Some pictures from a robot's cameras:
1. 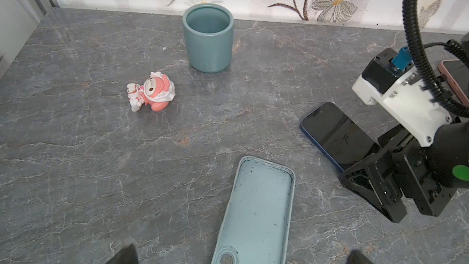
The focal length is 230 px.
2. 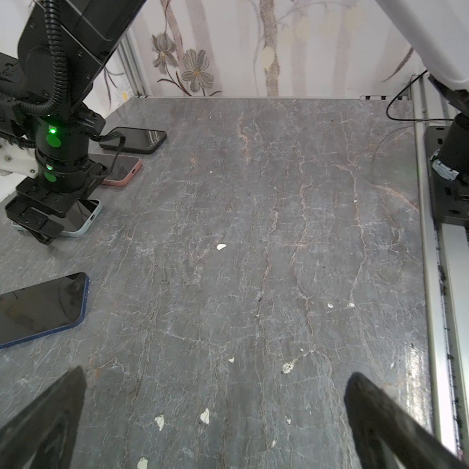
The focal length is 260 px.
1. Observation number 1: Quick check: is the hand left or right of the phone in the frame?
Left
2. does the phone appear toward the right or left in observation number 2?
Left
